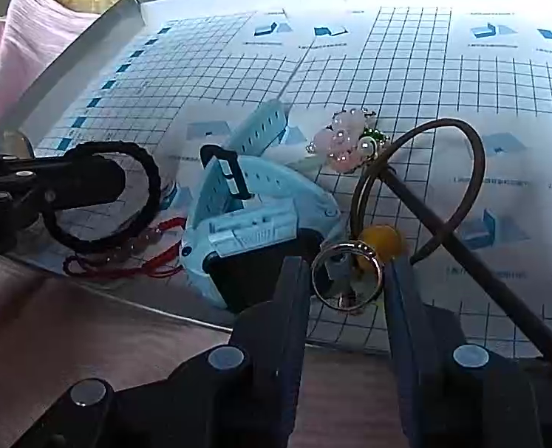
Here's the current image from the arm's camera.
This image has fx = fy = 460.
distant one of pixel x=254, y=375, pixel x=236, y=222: pixel x=236, y=222
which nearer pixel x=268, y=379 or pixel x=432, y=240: pixel x=268, y=379
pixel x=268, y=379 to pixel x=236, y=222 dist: 73 millimeters
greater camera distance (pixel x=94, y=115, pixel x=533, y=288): pixel x=94, y=115
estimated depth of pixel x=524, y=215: 158 millimeters
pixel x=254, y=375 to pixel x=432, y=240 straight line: 81 millimeters
